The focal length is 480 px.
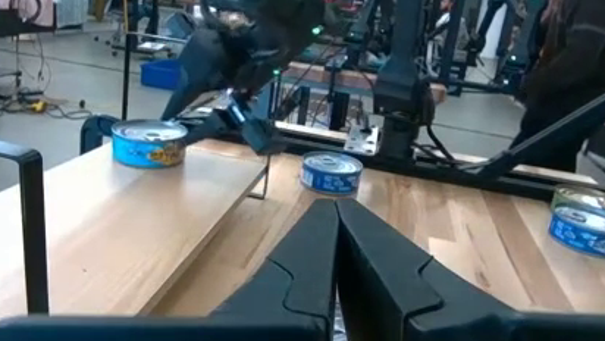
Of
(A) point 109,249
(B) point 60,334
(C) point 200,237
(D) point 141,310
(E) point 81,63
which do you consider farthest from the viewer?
(E) point 81,63

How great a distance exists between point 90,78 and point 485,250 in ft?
14.666

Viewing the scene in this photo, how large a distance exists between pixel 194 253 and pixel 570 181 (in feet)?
2.125

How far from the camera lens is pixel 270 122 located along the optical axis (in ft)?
1.583

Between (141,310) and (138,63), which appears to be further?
(138,63)

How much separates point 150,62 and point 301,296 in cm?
471.5

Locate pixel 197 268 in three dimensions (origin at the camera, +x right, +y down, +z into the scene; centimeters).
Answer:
(-9.7, 8.9, 44.2)

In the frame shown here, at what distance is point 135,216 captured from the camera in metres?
0.426

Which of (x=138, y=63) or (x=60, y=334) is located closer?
(x=60, y=334)

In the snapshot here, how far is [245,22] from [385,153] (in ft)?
1.296

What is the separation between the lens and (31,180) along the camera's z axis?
0.582 feet

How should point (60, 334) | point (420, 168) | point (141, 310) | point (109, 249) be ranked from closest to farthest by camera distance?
point (60, 334) < point (141, 310) < point (109, 249) < point (420, 168)

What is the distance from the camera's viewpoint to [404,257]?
7.6cm

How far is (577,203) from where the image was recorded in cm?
63.2

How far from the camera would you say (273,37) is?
44.0 centimetres

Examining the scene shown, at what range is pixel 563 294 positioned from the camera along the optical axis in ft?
1.576

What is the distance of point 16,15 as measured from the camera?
3.749 metres

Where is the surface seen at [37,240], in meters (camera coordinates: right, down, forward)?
(-0.105, 0.027, 0.187)

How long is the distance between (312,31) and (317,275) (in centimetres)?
41.2

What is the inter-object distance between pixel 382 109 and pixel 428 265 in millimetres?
690

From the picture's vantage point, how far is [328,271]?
0.071 m

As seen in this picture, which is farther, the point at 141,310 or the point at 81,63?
the point at 81,63

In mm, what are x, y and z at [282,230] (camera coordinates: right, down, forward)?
(-22, 65, 535)
